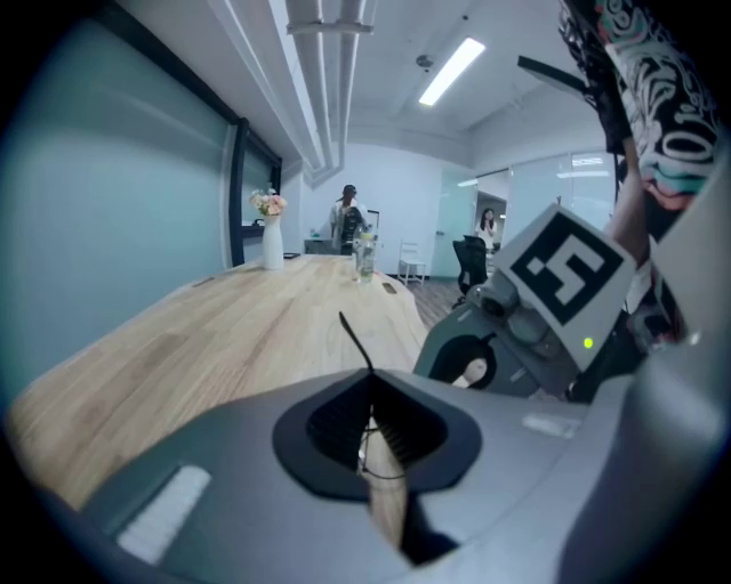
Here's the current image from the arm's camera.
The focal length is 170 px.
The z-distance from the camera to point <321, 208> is 2.8 metres.
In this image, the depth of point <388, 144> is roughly 2.6 metres.
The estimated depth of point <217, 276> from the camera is 0.6 metres.
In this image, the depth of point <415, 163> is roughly 2.8 metres.
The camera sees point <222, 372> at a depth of 0.2 metres.
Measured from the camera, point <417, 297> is 2.6 metres away.
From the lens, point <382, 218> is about 3.0 metres away.
